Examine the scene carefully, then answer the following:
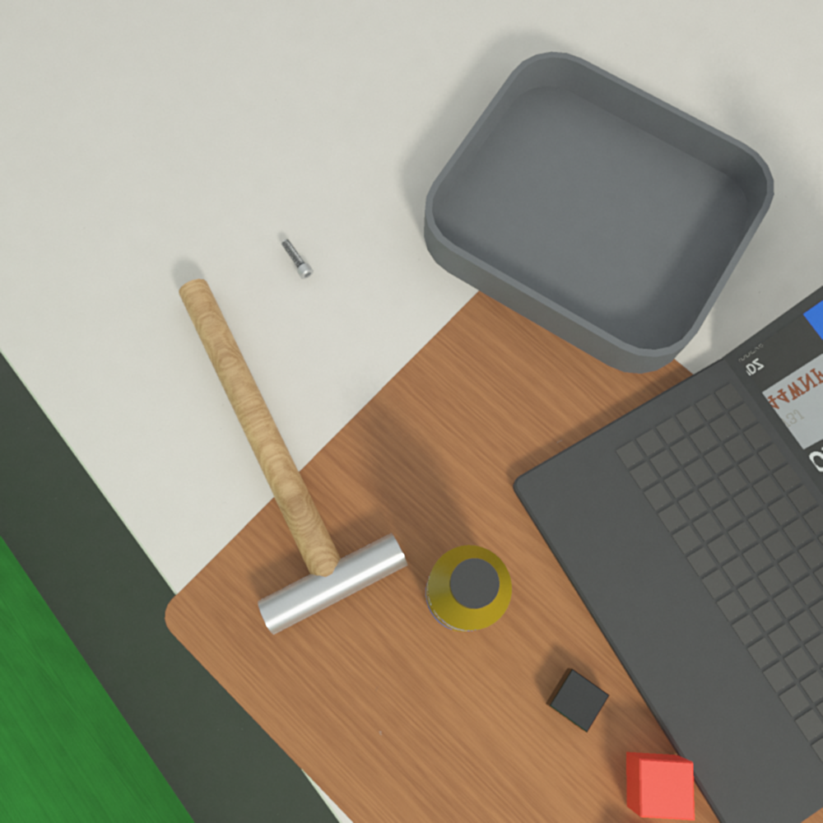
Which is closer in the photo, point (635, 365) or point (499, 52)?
point (635, 365)

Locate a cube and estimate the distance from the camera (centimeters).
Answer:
(660, 786), 54.4 centimeters

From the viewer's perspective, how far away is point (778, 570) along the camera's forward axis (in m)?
0.607

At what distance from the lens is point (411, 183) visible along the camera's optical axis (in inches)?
27.86

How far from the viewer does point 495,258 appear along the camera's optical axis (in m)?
0.685

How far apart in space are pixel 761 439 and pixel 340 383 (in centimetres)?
33.6

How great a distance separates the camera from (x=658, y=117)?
0.695 m

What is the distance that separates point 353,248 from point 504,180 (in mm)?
146

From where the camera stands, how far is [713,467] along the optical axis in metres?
0.627

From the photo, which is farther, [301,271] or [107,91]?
[107,91]

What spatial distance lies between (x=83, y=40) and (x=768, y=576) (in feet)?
2.455

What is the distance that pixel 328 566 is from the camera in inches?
23.32

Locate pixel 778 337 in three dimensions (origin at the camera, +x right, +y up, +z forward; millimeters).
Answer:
(279, 56, 615)

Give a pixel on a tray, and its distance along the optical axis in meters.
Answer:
[597,211], 0.698 meters

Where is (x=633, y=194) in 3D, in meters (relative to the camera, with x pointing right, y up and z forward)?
(0.193, 0.188, 0.702)

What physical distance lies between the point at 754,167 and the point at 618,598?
0.375 meters

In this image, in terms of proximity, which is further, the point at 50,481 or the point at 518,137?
the point at 50,481

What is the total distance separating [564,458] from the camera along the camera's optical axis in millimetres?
629

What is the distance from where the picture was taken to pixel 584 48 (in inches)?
29.42
